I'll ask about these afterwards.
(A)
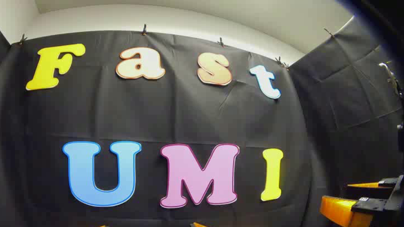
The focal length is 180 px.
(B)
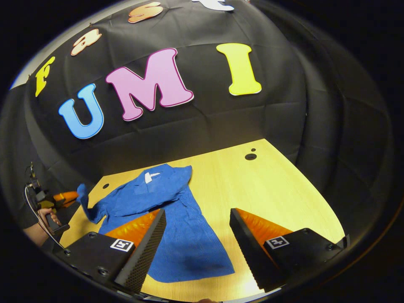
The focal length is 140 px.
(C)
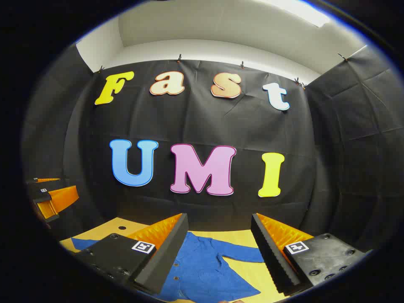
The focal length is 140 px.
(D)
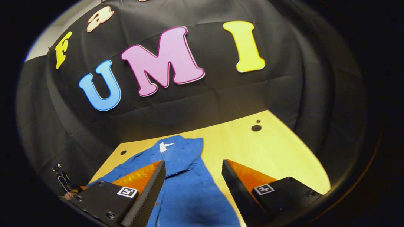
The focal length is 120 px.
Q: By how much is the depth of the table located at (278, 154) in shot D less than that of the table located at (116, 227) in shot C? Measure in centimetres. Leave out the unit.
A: 26.0
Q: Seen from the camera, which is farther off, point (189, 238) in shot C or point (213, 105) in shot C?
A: point (213, 105) in shot C
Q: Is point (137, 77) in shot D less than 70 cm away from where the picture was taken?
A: yep
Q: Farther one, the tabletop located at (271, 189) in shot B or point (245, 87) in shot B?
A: point (245, 87) in shot B
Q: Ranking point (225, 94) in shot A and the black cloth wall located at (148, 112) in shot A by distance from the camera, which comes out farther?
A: point (225, 94) in shot A
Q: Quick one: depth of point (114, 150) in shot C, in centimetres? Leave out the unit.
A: 70.2
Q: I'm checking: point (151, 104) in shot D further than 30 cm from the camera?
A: yep
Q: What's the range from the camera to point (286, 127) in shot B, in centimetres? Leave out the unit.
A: 63.8
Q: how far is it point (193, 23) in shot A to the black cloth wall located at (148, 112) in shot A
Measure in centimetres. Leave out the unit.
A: 71.7
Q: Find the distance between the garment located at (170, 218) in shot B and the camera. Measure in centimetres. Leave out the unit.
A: 34.8
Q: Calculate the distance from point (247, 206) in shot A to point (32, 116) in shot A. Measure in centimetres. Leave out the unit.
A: 107.3
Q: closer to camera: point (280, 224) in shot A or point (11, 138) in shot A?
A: point (11, 138) in shot A
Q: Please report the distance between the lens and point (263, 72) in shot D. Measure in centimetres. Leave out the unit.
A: 51.8
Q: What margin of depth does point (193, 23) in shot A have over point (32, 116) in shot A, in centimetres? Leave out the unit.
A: 46.4
